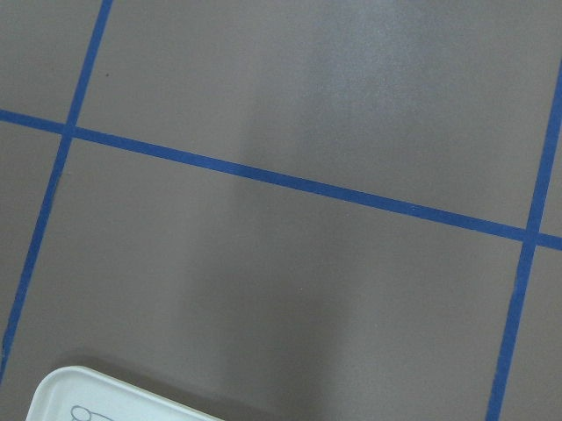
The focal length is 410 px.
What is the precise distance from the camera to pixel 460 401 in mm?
318

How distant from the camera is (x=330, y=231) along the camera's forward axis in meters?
0.338

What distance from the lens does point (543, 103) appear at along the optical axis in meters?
0.329

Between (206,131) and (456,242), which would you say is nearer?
(456,242)

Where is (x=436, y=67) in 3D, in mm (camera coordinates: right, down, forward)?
(131, -119, 340)

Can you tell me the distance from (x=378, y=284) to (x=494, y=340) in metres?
0.099

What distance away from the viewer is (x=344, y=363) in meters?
0.329

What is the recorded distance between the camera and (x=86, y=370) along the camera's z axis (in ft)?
1.116

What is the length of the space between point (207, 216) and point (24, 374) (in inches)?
8.41

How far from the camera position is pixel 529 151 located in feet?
1.074

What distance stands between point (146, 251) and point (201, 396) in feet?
0.430

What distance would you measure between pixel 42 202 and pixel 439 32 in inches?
14.87

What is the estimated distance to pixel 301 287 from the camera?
337 mm

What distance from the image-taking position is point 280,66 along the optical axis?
0.353 m

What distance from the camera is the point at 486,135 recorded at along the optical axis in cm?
33.2

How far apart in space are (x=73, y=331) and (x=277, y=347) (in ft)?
0.586

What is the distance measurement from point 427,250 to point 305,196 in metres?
0.109

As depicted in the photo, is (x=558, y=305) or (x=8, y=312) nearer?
(x=558, y=305)

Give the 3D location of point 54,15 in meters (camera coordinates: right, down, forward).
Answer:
(-0.213, -0.182, 0.378)

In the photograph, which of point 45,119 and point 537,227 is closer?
point 537,227

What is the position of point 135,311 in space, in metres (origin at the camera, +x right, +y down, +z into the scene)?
(-0.125, 0.089, 0.348)
